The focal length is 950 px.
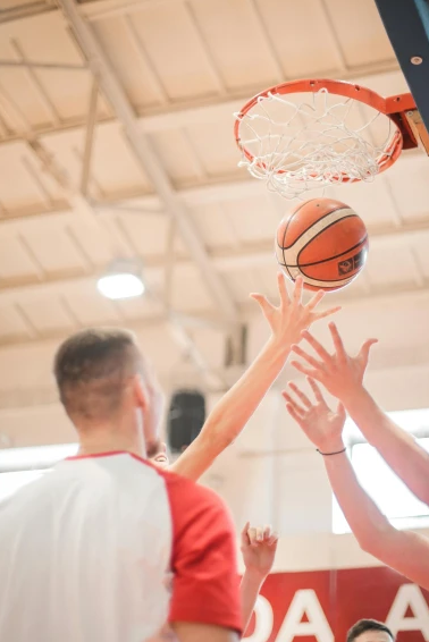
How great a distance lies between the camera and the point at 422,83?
392 centimetres

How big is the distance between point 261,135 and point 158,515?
8617 mm

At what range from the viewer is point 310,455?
41.5 feet

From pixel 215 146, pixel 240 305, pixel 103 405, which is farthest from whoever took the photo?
pixel 240 305

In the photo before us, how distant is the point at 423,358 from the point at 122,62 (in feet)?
17.8

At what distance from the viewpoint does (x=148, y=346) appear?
14270 mm

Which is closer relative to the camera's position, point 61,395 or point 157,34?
point 61,395

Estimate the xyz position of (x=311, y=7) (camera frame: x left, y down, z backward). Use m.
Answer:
(-1.00, -3.23, -9.73)

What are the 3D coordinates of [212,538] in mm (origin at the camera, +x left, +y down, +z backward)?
(4, 494, -2171)

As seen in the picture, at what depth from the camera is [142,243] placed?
42.6 ft

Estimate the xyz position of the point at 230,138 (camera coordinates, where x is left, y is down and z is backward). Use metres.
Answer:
(-0.20, -2.18, -11.36)

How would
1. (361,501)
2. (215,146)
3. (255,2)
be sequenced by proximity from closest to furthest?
1. (361,501)
2. (255,2)
3. (215,146)

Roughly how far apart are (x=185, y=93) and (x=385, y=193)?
2.78 meters

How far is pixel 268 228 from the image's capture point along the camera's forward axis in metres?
12.4

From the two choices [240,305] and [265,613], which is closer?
[265,613]

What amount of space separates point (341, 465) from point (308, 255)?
141cm

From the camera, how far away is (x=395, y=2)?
3.64 m

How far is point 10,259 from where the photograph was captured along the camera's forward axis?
13.5 metres

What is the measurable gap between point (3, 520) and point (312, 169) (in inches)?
154

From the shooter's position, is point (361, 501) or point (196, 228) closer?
point (361, 501)

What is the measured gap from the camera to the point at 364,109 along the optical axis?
34.3ft

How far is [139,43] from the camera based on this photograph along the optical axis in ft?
34.2

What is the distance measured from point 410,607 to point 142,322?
5.89m
